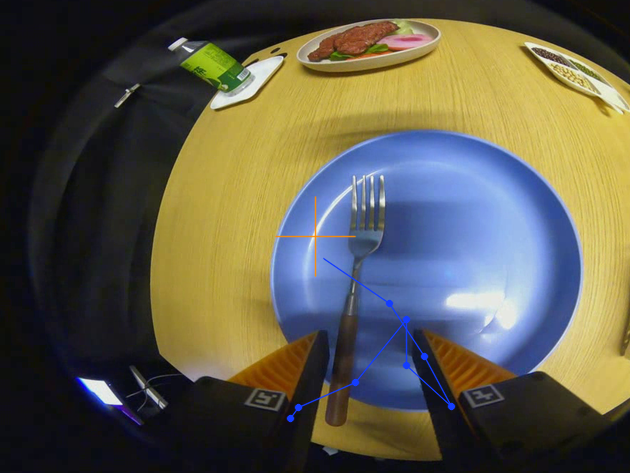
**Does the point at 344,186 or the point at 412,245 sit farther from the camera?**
point at 344,186

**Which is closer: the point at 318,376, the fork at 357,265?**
point at 318,376

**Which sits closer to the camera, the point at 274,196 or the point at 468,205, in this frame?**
point at 468,205

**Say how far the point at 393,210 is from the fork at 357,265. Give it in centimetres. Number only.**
4.9

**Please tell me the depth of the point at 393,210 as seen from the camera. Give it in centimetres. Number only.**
15.1

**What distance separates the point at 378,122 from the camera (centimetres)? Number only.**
17.9

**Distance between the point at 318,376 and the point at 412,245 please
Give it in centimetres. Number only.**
11.0

